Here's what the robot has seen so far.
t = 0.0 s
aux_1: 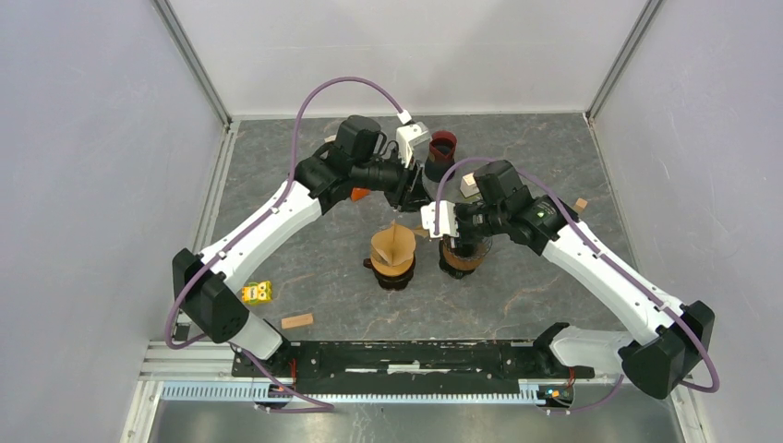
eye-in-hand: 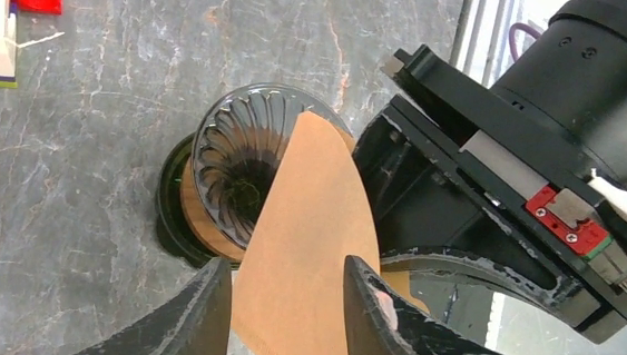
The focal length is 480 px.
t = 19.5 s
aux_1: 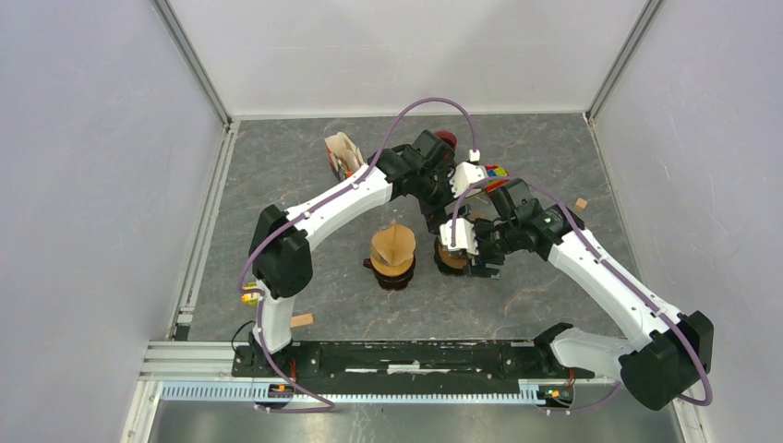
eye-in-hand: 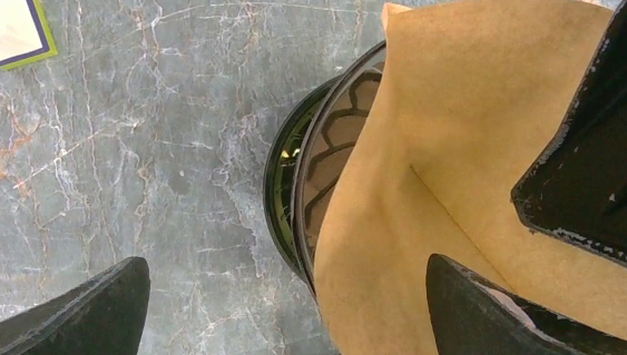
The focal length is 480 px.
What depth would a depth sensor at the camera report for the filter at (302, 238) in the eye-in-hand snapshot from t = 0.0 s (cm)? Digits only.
18.2
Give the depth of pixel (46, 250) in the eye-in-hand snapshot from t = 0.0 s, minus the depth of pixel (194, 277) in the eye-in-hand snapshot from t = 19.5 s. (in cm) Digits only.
6.7
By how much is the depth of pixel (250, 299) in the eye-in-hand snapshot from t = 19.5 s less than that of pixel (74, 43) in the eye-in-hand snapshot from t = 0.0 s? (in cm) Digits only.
11.3
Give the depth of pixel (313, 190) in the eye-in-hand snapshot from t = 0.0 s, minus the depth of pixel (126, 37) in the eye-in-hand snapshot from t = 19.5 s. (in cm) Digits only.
-8.6
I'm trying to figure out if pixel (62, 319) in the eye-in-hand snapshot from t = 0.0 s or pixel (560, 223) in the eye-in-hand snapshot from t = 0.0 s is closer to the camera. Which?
pixel (560, 223) in the eye-in-hand snapshot from t = 0.0 s
